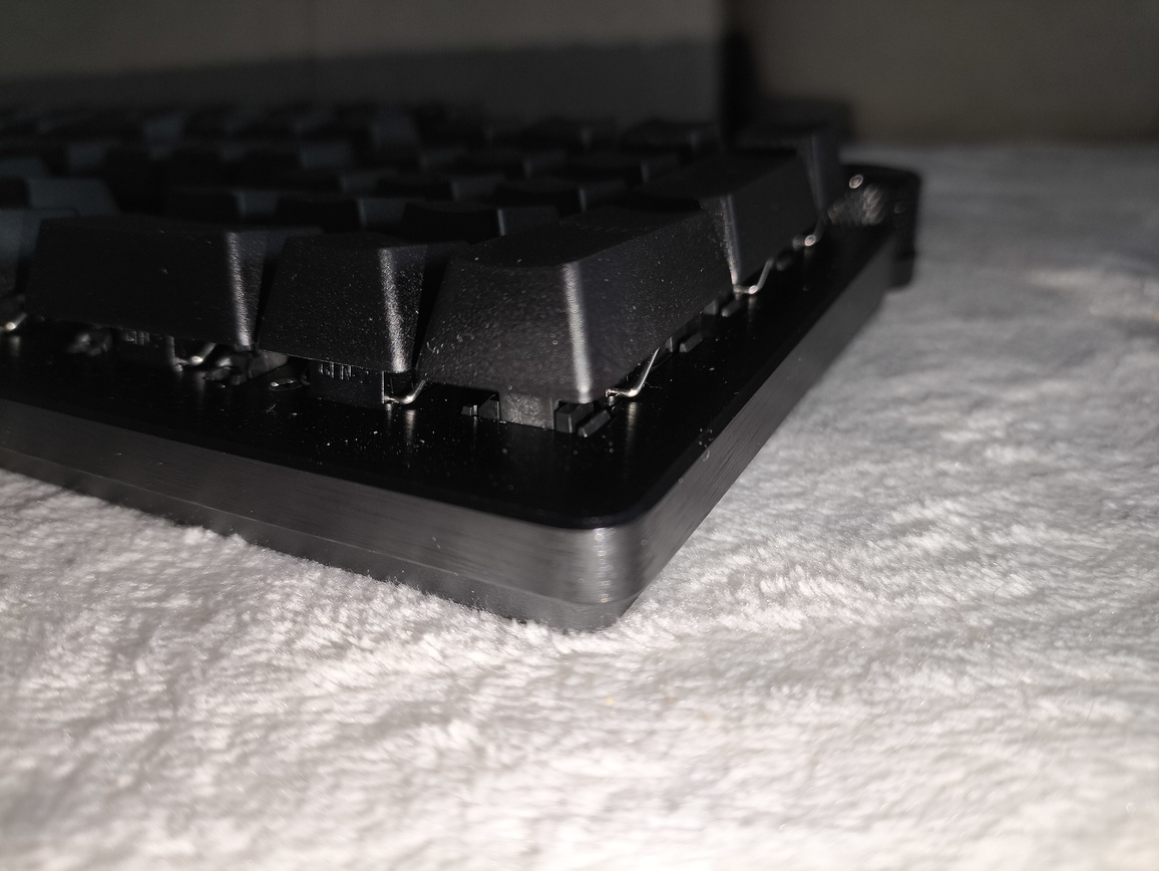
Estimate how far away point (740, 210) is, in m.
0.108
